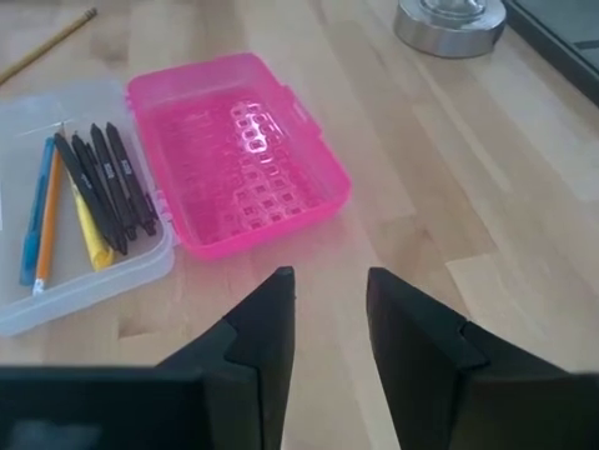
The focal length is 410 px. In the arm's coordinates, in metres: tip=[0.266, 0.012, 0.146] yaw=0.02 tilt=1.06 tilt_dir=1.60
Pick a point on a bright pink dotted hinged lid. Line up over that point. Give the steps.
Bright pink dotted hinged lid: at (248, 173)
Spot straight below the gripper: (316, 434)
Error right in the image ≈ -0.051 m
Error up in the image ≈ 0.201 m
Image right, in the arm's axes = (cos(yaw), sin(yaw)) = (cos(0.02), sin(0.02)) = (1.000, 0.020)
Image up, in the arm's axes = (-sin(yaw), cos(yaw)) = (-0.020, 1.000)
Move = error right × image right + error up × image up = -0.051 × (1.000, 0.020) + 0.201 × (-0.020, 1.000) = (-0.055, 0.200) m
Goal = tip + move = (0.266, 0.012) + (-0.055, 0.200) = (0.211, 0.212) m
Length of the move = √((-0.055)² + 0.200²) = 0.207 m
Lined up before moving (within 0.02 m)? 0.207 ≥ 0.02, so no
